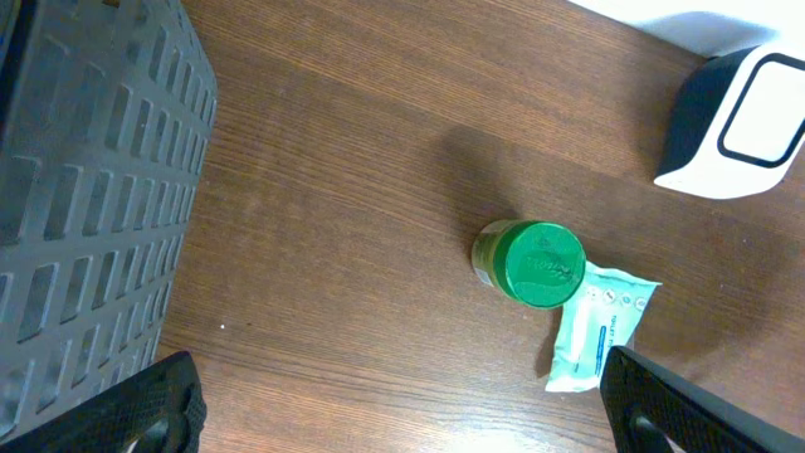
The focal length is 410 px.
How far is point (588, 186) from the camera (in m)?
0.405
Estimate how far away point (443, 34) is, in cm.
38.0
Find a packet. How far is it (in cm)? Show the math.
Pixel: (601, 312)
Endpoints: (558, 391), (624, 272)
Apparent size = sqrt((624 - 558)**2 + (391 - 272)**2) = 136 px
True size ~ 13.3 cm
Depth = focal length * true size / apparent size = 410 * 13.3 / 136 = 40.1 cm
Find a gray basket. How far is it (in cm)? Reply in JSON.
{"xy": [110, 88], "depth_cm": 16.0}
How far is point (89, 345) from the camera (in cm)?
19.8
